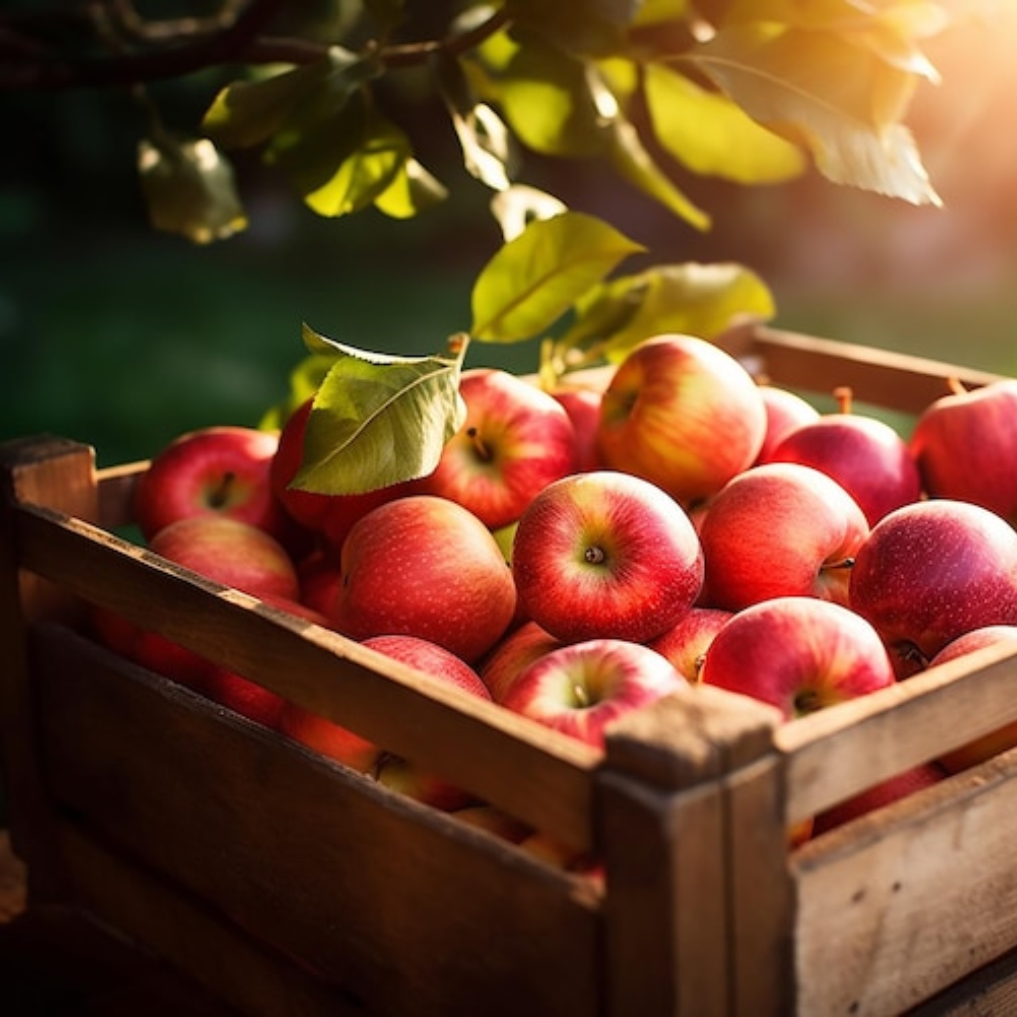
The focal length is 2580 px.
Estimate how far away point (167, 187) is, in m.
1.204
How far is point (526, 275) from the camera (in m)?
1.123
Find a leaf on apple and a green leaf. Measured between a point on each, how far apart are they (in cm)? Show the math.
Leaf on apple: at (664, 307), depth ~ 121.7 cm
Green leaf: at (819, 104), depth ~ 106.8 cm
Offset across the image ~ 9.5 cm
Depth offset = 121.7 - 106.8 = 14.9 cm
Straight-line distance = sqrt(offset across the image**2 + depth offset**2) = sqrt(9.5**2 + 14.9**2) = 17.7 cm
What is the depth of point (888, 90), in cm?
107.3
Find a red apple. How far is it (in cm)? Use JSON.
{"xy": [605, 559], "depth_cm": 94.5}
